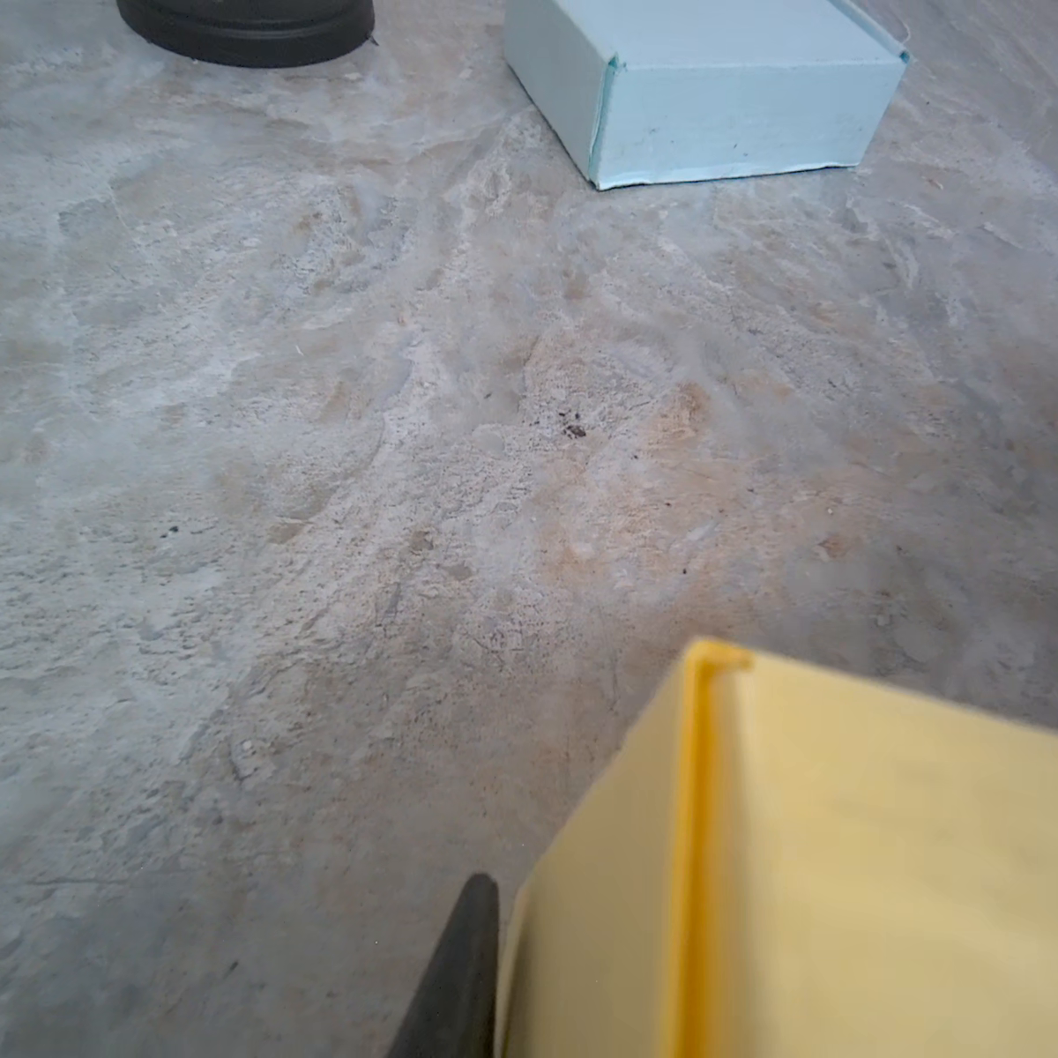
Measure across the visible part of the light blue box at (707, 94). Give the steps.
Physical span ≈ 16.6 cm
Opposite edges: (529, 94), (892, 94)
Span in the image = 892 − 529 = 363 px
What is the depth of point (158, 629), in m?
0.14
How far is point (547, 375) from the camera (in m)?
0.20
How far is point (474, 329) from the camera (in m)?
0.20
